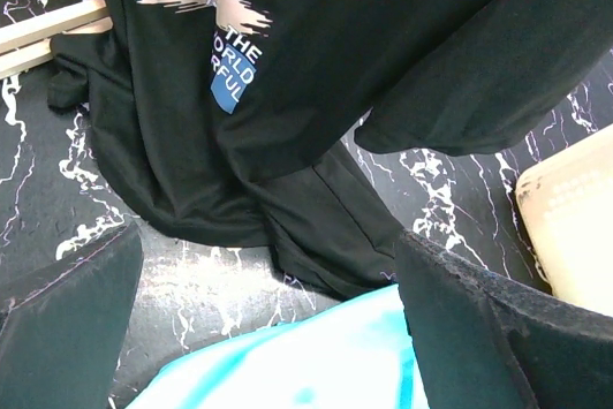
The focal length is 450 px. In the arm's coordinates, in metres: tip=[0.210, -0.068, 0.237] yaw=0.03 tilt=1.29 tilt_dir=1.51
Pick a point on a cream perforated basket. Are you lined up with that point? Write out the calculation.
Cream perforated basket: pixel (583, 199)
Where the gripper would land if lowered vertically: (177, 311)
Error right in the picture ≈ 0.346 m
Error up in the picture ≈ 0.104 m
Picture right, in the arm's axes = (cos(yaw), sin(yaw)) = (cos(0.03), sin(0.03)) = (1.000, 0.030)
Picture up, in the arm's axes = (-sin(yaw), cos(yaw)) = (-0.030, 1.000)
Move = error right × picture right + error up × picture up = 0.346 × (1.000, 0.030) + 0.104 × (-0.030, 1.000) = (0.343, 0.114) m
Target = tip + move = (0.210, -0.068) + (0.343, 0.114) = (0.553, 0.046) m
Length of the move = √(0.343² + 0.114²) = 0.361 m
Lined up (within 0.02 m)? 0.361 ≥ 0.02, so no
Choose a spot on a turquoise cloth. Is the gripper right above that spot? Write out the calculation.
Turquoise cloth: pixel (327, 383)
Where the gripper would land if lowered vertically: (177, 311)
Error right in the picture ≈ 0.109 m
Error up in the picture ≈ -0.049 m
Picture right, in the arm's axes = (cos(yaw), sin(yaw)) = (cos(0.03), sin(0.03)) = (1.000, 0.030)
Picture up, in the arm's axes = (-sin(yaw), cos(yaw)) = (-0.030, 1.000)
Move = error right × picture right + error up × picture up = 0.109 × (1.000, 0.030) + (-0.049) × (-0.030, 1.000) = (0.110, -0.046) m
Target = tip + move = (0.210, -0.068) + (0.110, -0.046) = (0.320, -0.114) m
Length of the move = √(0.110² + (-0.046)²) = 0.119 m
Lined up (within 0.02 m)? 0.119 ≥ 0.02, so no
